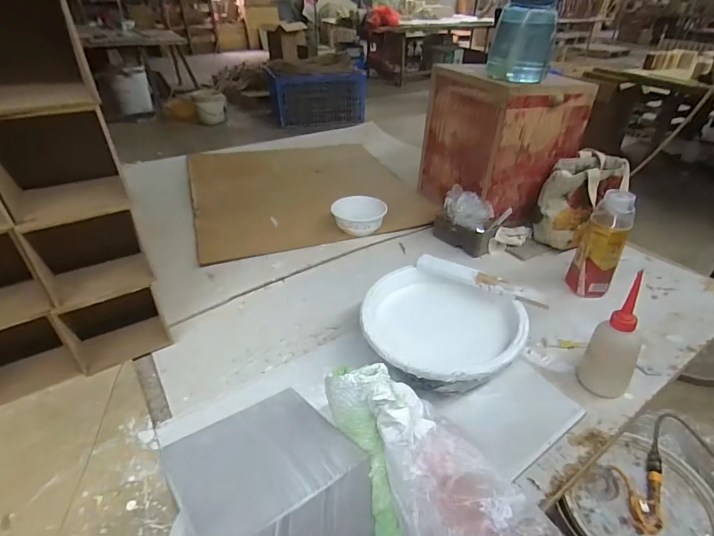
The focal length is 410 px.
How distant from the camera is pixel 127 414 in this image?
0.53m

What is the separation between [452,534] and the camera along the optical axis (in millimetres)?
261

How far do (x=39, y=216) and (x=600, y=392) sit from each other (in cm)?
71.1

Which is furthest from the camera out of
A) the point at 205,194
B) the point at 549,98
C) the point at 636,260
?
the point at 205,194

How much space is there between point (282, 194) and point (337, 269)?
342mm

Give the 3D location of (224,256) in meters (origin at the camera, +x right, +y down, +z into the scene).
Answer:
(-0.252, -0.023, 0.807)

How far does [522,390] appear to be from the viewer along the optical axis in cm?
52.0

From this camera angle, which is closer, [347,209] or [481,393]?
[481,393]

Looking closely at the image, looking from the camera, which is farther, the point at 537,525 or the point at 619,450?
the point at 619,450

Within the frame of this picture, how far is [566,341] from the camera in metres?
0.61

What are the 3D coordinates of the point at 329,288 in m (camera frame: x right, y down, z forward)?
(-0.048, 0.036, 0.734)

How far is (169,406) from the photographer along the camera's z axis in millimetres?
542

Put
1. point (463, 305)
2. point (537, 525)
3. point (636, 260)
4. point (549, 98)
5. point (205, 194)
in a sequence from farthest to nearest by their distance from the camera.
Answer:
point (205, 194) → point (636, 260) → point (549, 98) → point (463, 305) → point (537, 525)

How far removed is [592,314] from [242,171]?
0.93m

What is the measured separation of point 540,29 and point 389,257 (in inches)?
19.76

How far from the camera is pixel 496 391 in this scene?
52.6 cm

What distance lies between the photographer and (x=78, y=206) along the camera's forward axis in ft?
1.62

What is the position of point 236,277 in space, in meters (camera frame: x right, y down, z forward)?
(-0.214, 0.016, 0.749)

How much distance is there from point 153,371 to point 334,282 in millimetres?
311

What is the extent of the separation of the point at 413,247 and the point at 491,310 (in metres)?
0.30

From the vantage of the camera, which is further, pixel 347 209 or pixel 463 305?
pixel 347 209

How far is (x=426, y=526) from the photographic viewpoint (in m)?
0.27

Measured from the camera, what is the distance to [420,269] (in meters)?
0.62
